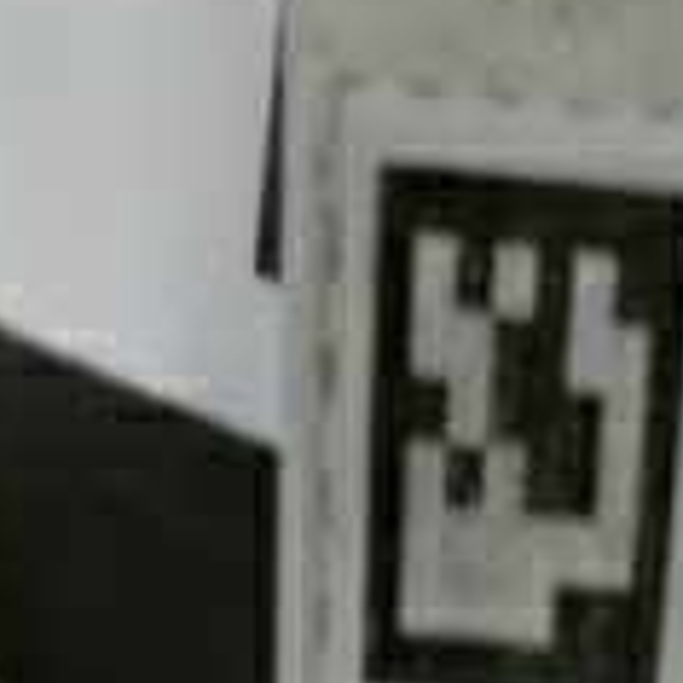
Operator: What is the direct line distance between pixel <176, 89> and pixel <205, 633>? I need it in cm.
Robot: Around 3.8 cm.
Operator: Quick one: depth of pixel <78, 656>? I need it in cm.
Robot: 11.6 cm.
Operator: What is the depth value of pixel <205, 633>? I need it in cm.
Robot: 11.4 cm, roughly.
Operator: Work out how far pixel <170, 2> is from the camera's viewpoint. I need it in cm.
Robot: 9.8 cm or so.
